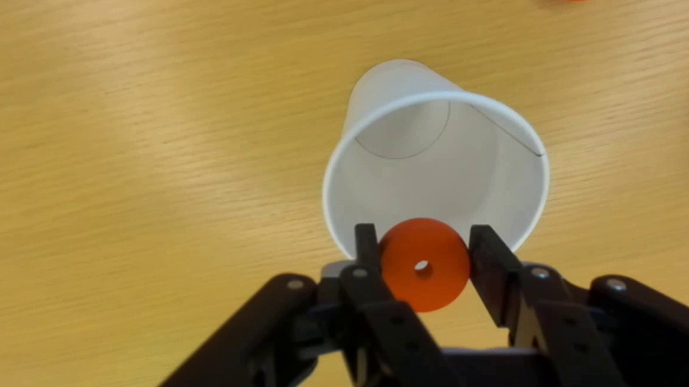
Estimate the extra distance from the camera to the spot at pixel [230, 148] compared with the spot at pixel [531, 333]. [cm] 17.2cm
Can you tell how far the spot at pixel [395, 157] is from the camera (cm)? 27.6cm
depth of the spot at pixel [96, 52]
[cm] 24.3cm
Estimate the distance between the camera and the spot at pixel [463, 27]. [cm] 24.1cm
Estimate the true distance between the spot at pixel [531, 333] and the spot at pixel [615, 7]. [cm] 21.7cm
Any idea how far the spot at pixel [403, 35] is from the spot at pixel [395, 157] (cm)? 7.4cm
I want to know how far the spot at pixel [403, 35] is from the camera. [cm] 24.2cm
